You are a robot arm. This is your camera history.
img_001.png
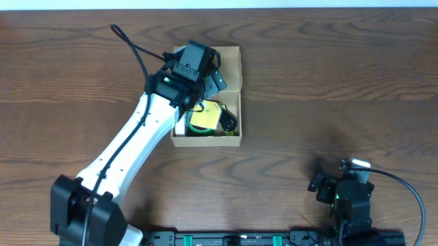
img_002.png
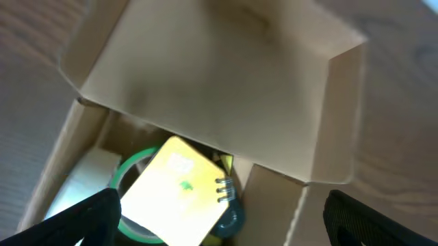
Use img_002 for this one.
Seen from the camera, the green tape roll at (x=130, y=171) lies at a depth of 19.8 cm.
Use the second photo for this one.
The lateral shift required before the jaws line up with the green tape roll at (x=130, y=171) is 8.0 cm to the left.
